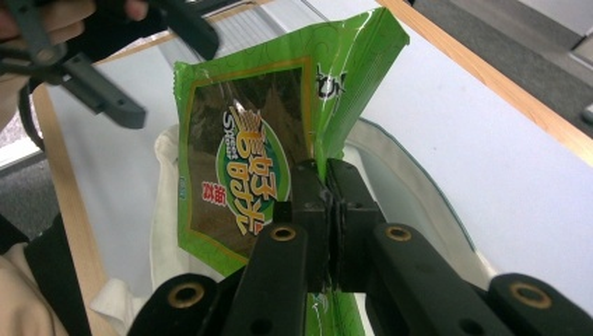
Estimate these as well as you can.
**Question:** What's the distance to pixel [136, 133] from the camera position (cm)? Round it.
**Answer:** Approximately 37 cm.

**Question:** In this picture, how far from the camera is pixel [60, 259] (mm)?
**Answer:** 389 mm or so.

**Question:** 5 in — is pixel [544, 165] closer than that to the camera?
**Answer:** No

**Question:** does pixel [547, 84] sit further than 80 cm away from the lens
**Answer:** Yes

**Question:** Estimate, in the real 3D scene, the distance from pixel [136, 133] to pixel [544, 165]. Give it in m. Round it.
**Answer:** Best guess: 0.48 m.

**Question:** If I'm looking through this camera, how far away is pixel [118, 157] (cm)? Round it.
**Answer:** I'd estimate 36 cm.

